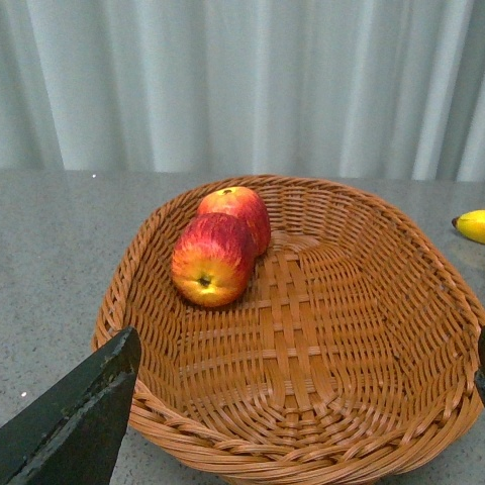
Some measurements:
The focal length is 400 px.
| the glossy red-and-yellow apple at column 213, row 253 depth from viewpoint | 30 centimetres |
| the glossy red-and-yellow apple at column 213, row 253 measured width | 6 centimetres |
| the apple basket z distance from camera | 27 centimetres |
| real distance the apple basket at column 330, row 376 to the glossy red-and-yellow apple at column 213, row 253 | 12 centimetres |
